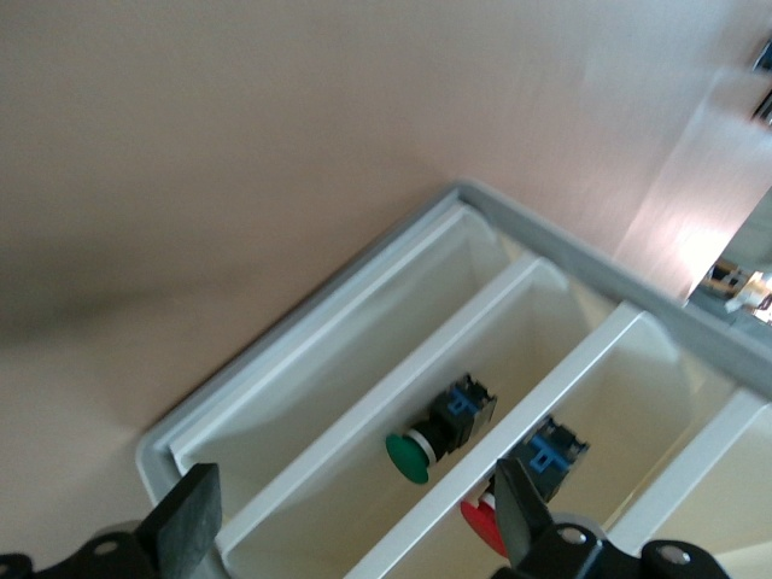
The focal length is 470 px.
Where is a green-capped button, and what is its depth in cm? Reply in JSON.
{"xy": [417, 455], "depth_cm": 30.1}
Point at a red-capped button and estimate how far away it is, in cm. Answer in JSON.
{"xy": [481, 521], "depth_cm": 25.3}
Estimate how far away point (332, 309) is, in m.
0.303
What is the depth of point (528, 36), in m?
0.298
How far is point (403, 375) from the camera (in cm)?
26.7
